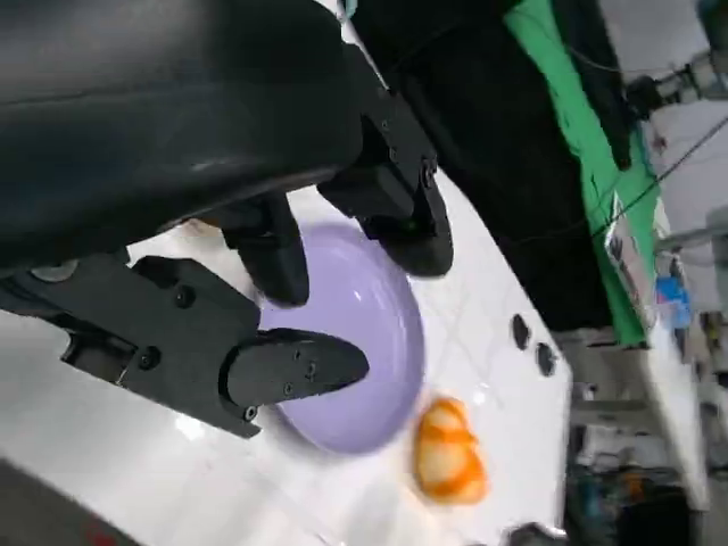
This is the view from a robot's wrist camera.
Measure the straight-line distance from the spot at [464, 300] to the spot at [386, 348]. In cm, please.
18.3 centimetres

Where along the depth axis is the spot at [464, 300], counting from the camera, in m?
0.589 metres

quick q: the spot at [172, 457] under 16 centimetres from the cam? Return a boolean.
false

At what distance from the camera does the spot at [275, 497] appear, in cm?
32.1 centimetres

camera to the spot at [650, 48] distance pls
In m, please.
1.508 metres

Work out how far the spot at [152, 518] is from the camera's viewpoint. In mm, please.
258 millimetres

